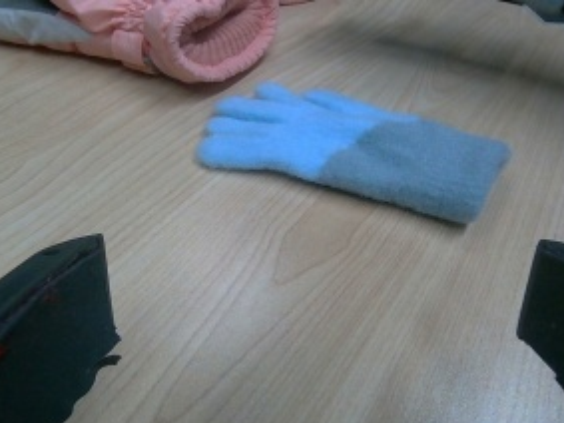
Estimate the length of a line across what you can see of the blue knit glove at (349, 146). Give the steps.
Physical size ≈ 13.2 cm
Opposite edges: (214, 116), (496, 180)
Size in the image = √((496 - 214)² + (180 - 116)²) = 289 px
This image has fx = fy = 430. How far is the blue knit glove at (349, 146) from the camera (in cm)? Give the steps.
Depth = focal length · physical size / size in the image = 430 · 13.2 / 289 = 19.6 cm
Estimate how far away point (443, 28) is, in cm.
32.8
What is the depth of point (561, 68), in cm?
28.7
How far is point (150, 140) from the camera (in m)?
0.211
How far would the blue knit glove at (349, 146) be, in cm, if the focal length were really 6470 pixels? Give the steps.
Depth = focal length · physical size / size in the image = 6470 · 13.2 / 289 = 295.5 cm
